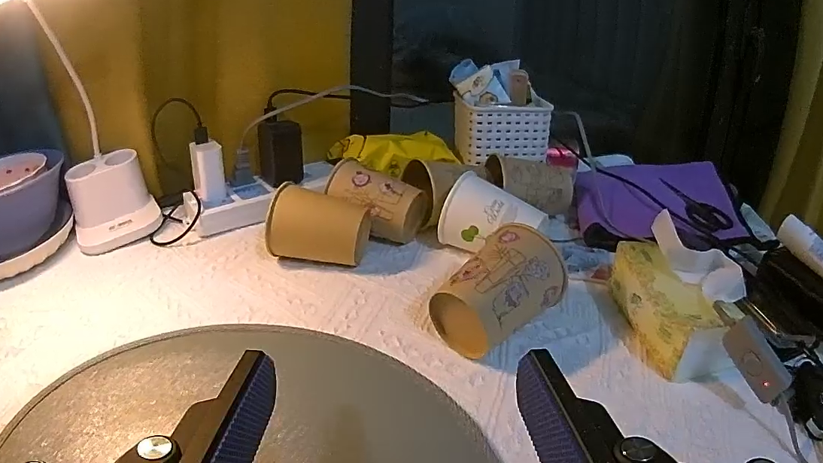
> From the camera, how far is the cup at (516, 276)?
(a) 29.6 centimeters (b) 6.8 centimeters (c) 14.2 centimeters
a
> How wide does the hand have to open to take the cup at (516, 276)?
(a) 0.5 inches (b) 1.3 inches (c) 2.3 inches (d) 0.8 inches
c
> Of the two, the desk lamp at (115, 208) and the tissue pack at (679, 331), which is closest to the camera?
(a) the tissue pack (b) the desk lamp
a
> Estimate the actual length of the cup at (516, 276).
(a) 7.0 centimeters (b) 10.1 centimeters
b
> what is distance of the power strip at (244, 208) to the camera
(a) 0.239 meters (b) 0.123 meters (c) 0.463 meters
c
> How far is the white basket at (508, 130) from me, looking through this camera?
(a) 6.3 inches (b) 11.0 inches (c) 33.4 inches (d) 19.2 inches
d
